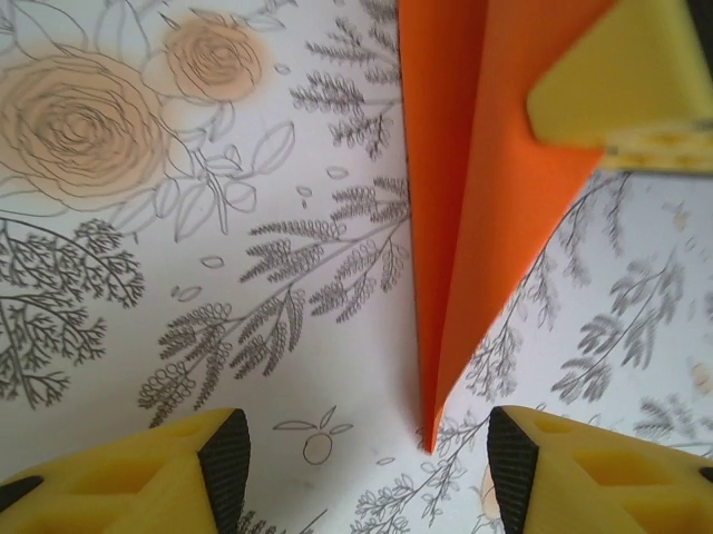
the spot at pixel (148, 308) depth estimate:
107 mm.
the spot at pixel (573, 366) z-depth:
165 mm.
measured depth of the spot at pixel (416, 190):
146 mm.
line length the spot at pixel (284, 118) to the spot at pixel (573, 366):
138 mm.
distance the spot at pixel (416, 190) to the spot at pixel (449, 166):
15 mm.
